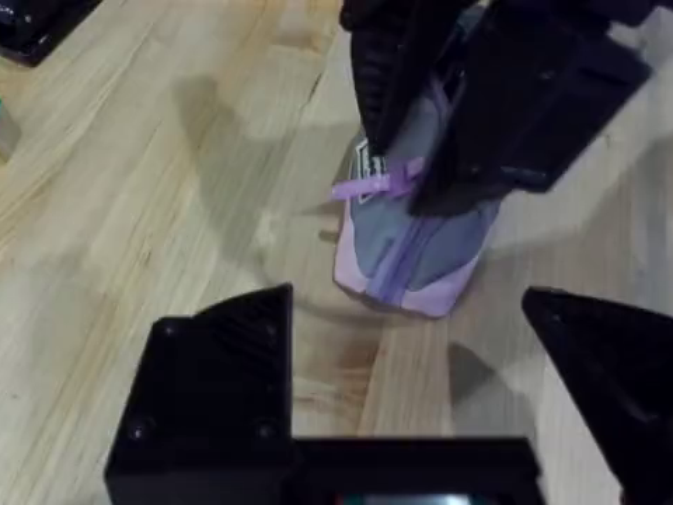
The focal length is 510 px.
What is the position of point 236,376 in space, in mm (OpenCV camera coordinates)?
(-24, 30, 120)

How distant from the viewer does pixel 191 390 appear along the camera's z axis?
0.115m

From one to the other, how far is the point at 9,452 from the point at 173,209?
0.523ft

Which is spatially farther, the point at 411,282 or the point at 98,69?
the point at 98,69

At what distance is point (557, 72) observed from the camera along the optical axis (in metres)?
0.164

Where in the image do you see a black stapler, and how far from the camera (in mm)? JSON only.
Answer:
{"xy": [39, 23], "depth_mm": 352}

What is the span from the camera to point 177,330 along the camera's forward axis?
0.440ft

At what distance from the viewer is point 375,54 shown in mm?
221

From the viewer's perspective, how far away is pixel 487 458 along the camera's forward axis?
0.096 meters

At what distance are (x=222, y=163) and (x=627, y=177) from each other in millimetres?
275

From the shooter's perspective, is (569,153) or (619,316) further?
(569,153)

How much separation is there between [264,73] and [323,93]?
0.047 m

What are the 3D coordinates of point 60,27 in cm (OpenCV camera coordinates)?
(-20.7, -16.9, 37.0)

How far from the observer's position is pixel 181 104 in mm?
356

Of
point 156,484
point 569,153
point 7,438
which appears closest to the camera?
point 156,484

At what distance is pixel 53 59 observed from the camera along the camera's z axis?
0.364m

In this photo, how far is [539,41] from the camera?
160 mm

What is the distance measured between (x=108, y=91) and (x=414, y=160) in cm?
24.3
